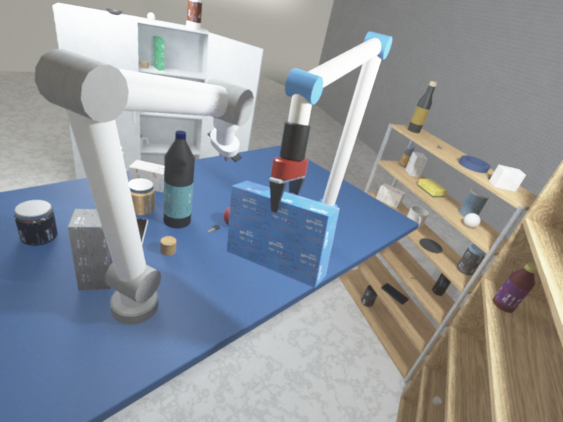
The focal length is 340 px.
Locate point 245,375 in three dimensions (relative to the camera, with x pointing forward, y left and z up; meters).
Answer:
(1.500, 0.159, -0.720)

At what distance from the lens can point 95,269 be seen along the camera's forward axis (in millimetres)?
811

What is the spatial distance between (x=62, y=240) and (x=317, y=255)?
2.440 feet

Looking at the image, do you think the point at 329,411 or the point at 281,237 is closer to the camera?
the point at 281,237

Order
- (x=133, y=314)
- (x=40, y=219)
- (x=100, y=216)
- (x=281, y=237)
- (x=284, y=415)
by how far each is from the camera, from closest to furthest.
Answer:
(x=100, y=216)
(x=281, y=237)
(x=133, y=314)
(x=40, y=219)
(x=284, y=415)

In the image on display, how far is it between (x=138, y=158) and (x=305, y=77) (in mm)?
2132

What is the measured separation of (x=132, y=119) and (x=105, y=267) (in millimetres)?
1771

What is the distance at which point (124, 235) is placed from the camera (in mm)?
649

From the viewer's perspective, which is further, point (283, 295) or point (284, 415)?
point (284, 415)

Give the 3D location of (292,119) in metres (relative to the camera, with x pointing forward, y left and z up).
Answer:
(0.665, -0.021, 0.177)

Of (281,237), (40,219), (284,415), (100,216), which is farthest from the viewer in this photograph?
(284,415)

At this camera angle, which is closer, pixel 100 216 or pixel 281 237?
pixel 100 216

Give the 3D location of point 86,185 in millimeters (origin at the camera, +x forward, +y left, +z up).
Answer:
(1216, 694, 91)

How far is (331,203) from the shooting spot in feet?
3.602

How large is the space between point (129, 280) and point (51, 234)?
38.0 cm

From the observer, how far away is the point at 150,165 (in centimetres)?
126.7

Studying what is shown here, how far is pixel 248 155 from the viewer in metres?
1.709

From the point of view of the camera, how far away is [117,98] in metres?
0.493

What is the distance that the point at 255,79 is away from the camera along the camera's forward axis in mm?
2131

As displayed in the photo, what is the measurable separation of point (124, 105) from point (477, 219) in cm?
128.4

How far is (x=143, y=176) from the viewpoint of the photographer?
48.94 inches

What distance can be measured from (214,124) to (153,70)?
68.72 inches

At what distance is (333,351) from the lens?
5.558 ft
